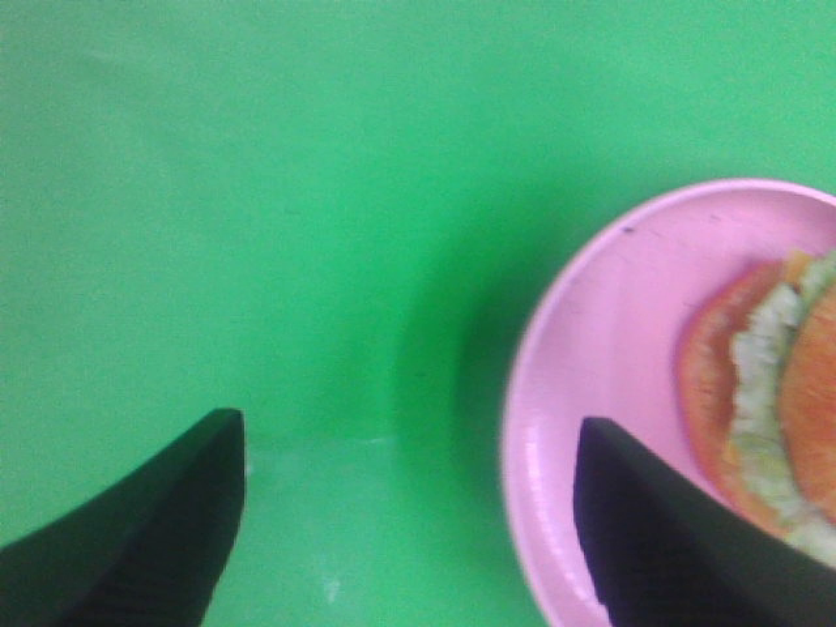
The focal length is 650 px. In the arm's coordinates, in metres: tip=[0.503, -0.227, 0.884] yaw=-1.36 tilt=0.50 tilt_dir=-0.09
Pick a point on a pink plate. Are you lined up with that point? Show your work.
Pink plate: pixel (596, 352)
Where the gripper would land: (358, 410)
Error right in the image ≈ 0.089 m
Error up in the image ≈ 0.022 m
Image right, in the arm's axes = (cos(yaw), sin(yaw)) = (cos(-1.36), sin(-1.36)) = (0.209, -0.978)
Image up, in the arm's axes = (-sin(yaw), cos(yaw)) = (0.978, 0.209)
Move = error right × image right + error up × image up = 0.089 × (0.209, -0.978) + 0.022 × (0.978, 0.209) = (0.040, -0.082) m
New position = tip + move = (0.503, -0.227) + (0.040, -0.082) = (0.543, -0.309) m
Length of the move = √(0.040² + (-0.082)²) = 0.091 m
Lined up (within 0.02 m)? 0.091 ≥ 0.02, so no
